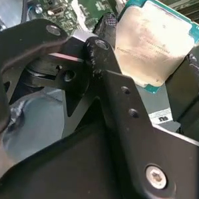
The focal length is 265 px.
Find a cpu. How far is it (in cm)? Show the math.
Location: (156, 41)
Edge pixels: (117, 23), (181, 62)
Size in pixels = sqrt((181 - 117)^2 + (62 - 23)^2) = 75 px
True size: about 4.2 cm
Depth = focal length * true size / size in pixels = 265 * 4.2 / 75 = 14.8 cm
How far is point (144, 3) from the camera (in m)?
0.133
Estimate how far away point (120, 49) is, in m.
0.145
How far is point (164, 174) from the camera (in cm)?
6.4
